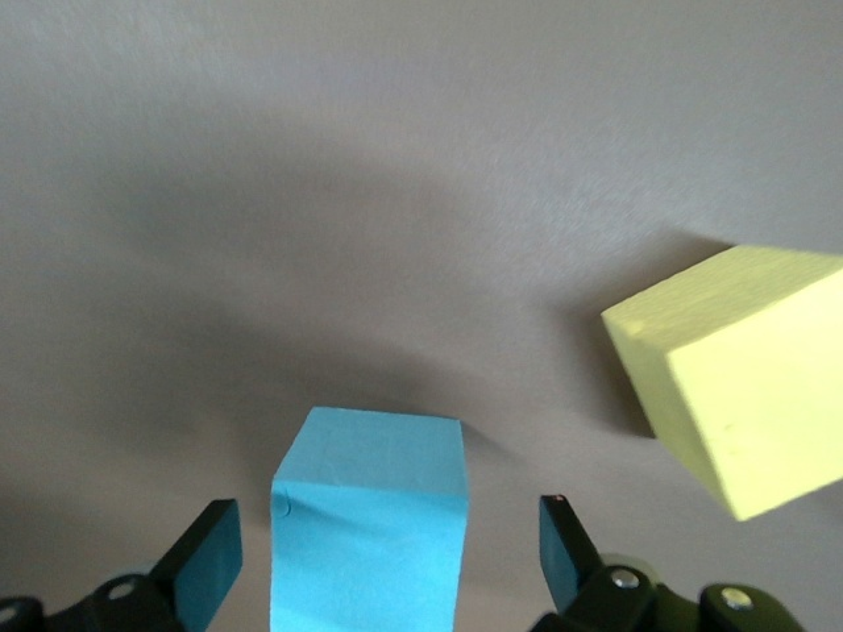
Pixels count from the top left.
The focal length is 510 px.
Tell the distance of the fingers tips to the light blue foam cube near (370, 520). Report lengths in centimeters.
1.0 centimeters.
